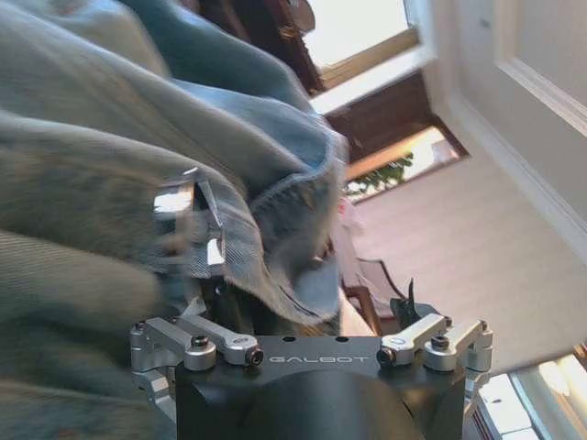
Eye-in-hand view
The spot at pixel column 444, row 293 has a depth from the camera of 3.5 m.
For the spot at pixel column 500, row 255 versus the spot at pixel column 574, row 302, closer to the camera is the spot at pixel column 574, row 302.
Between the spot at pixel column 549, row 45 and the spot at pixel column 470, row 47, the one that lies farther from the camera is the spot at pixel column 470, row 47.
